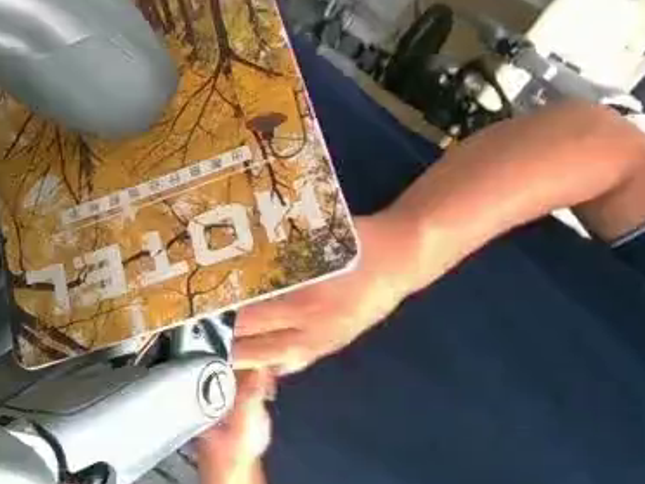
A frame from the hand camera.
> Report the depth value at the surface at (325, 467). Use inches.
Looks like 22.4 in.
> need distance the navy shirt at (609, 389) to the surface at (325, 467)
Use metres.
I'd say 0.199 m.
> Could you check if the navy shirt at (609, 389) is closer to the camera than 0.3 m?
no
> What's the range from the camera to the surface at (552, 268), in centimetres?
58.2 cm, roughly.
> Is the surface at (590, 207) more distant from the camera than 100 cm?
no
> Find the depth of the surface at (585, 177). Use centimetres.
57.3 cm.
